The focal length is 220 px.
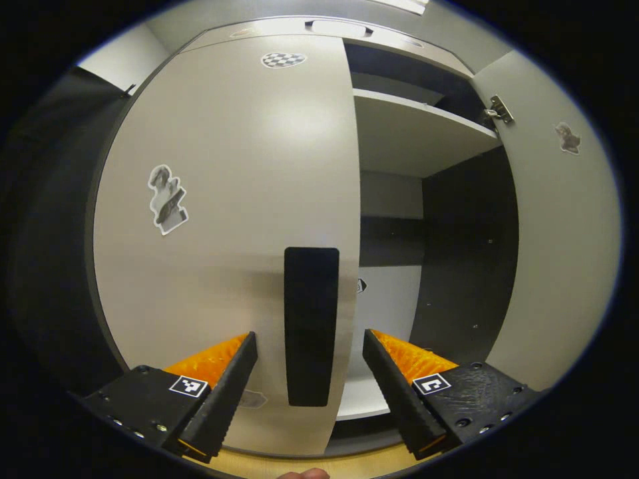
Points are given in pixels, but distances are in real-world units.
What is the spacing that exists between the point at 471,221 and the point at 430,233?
0.454ft

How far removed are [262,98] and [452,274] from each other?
16.82 inches

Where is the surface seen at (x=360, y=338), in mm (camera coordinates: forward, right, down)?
(467, 103, 276)

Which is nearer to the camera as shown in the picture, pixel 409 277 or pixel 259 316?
pixel 259 316

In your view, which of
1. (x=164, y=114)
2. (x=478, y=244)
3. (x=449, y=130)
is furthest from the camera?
(x=478, y=244)

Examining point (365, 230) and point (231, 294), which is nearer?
point (231, 294)

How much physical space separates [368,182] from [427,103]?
24.7 centimetres

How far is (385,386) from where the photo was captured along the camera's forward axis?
0.283ft

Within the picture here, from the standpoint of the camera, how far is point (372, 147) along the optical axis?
0.298m

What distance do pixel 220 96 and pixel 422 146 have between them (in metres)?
0.283

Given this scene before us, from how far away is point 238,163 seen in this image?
14.1 cm

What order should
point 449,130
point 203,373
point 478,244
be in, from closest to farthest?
point 203,373 → point 449,130 → point 478,244

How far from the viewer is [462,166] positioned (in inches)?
11.89

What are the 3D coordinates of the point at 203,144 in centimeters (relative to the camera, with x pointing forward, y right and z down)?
(13.7, -9.3, -8.8)

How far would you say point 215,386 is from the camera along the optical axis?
6.7 cm

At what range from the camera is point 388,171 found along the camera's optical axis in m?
0.416

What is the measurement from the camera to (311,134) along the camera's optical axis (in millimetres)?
147

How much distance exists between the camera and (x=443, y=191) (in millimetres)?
373

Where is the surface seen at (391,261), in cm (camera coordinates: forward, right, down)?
(46.6, 16.4, 5.6)

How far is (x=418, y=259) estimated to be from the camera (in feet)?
1.541

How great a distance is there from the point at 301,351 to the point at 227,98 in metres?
0.236

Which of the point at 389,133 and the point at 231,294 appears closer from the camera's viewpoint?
the point at 231,294

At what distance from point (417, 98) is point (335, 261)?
40.9 centimetres
